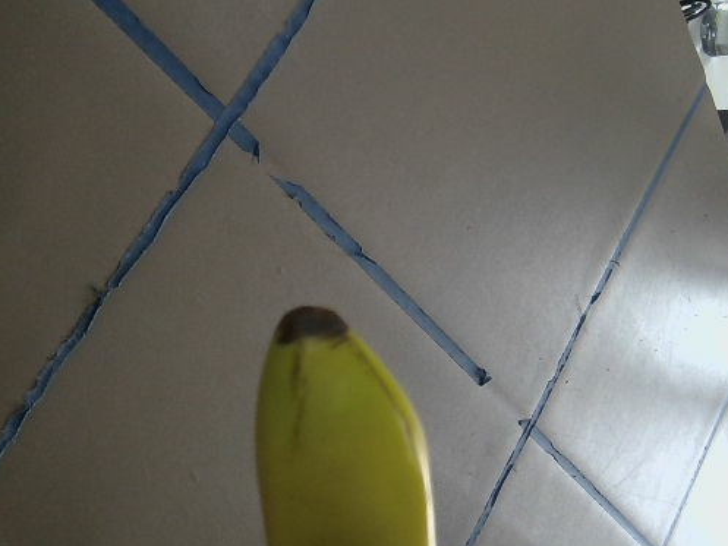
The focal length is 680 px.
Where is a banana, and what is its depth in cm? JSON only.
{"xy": [342, 453], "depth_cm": 14.5}
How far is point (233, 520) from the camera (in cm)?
40.5
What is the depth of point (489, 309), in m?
0.525
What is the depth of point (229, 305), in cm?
37.5
